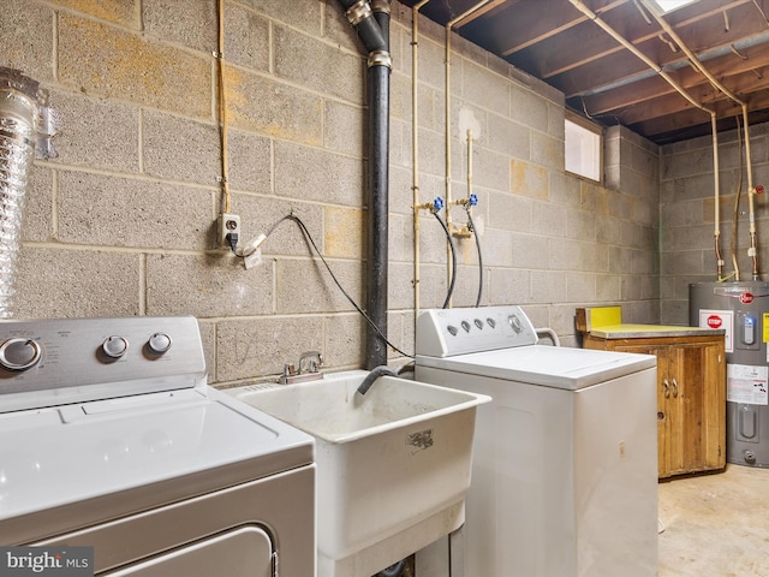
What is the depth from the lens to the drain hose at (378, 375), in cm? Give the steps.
Edges: (357, 393), (396, 371)
Actual size parallel to the image plane ≈ 14.8 cm
Size in pixels = √((396 − 357)² + (393 − 371)²) = 45 px
Focal length ≈ 460 px
Depth = focal length × actual size ÷ size in pixels = 460 × 14.8 ÷ 45 = 151.3 cm
